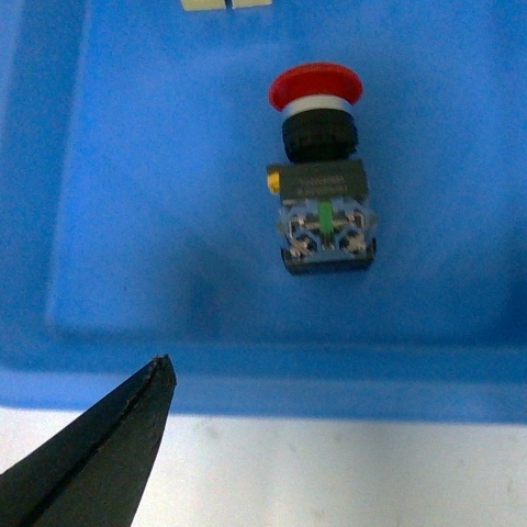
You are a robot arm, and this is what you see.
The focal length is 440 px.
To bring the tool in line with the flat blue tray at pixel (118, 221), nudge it left.
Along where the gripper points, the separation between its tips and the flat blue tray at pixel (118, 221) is 4.4 inches.
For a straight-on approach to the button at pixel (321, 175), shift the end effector 0.1 inches to the left and 0.6 inches up.
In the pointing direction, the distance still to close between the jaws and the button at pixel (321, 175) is 3.6 inches.
